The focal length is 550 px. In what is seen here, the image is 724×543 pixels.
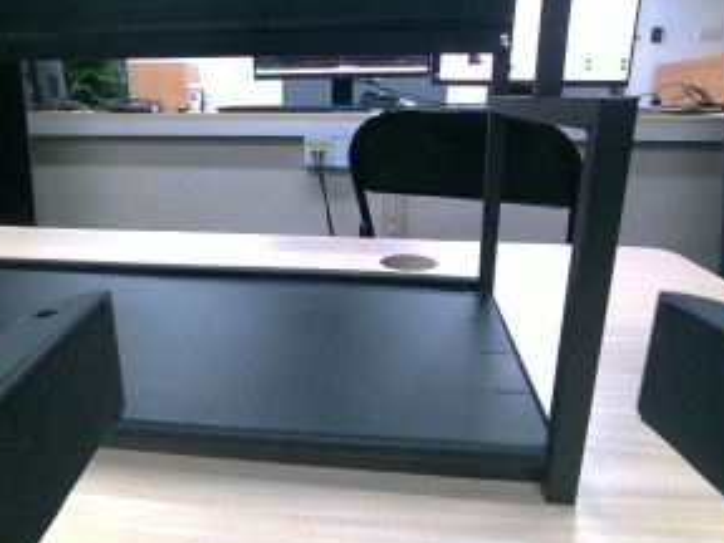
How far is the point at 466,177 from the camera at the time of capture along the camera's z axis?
106.5 cm

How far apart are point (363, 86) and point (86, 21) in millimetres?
1761

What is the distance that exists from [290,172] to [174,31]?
129.7 centimetres

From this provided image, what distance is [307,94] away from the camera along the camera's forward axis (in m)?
2.158

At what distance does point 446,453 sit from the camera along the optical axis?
219 mm

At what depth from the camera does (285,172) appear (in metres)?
1.608

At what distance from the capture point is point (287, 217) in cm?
164.4

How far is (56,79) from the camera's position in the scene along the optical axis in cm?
203.1

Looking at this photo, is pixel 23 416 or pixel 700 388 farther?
pixel 700 388

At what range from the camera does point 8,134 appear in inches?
51.30

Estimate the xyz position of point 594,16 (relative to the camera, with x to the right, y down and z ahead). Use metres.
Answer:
(0.689, -0.760, 1.665)

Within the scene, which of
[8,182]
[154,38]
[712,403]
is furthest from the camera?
[8,182]

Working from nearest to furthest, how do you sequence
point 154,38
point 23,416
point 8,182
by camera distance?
1. point 23,416
2. point 154,38
3. point 8,182

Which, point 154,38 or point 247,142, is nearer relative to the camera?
point 154,38

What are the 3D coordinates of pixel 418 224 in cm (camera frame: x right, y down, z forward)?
(16.4, -13.7, 162.9)

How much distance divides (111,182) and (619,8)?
1.605 meters

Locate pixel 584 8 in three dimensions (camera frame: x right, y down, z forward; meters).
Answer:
(0.659, -0.783, 1.665)

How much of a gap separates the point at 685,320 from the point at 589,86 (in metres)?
1.851

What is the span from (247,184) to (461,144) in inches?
31.26

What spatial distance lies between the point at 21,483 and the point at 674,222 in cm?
176.7

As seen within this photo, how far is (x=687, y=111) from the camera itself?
1627 mm

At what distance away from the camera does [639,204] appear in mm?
1562

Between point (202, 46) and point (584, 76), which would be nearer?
point (202, 46)
